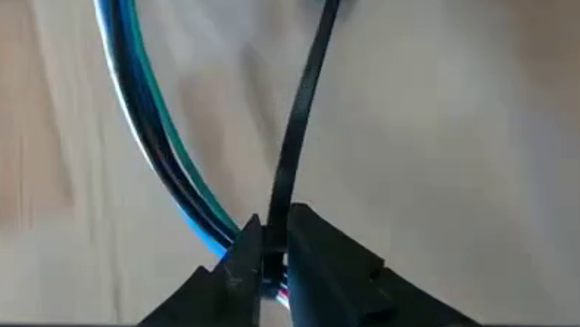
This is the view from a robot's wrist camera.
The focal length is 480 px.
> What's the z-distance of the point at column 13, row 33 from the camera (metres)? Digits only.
0.158
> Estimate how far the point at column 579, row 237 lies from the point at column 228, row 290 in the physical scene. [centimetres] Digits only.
11.8
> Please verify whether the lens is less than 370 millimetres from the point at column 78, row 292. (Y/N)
Y
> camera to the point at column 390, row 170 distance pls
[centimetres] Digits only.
14.8
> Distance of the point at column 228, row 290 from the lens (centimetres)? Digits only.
6.6
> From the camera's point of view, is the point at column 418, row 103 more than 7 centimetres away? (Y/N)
Y
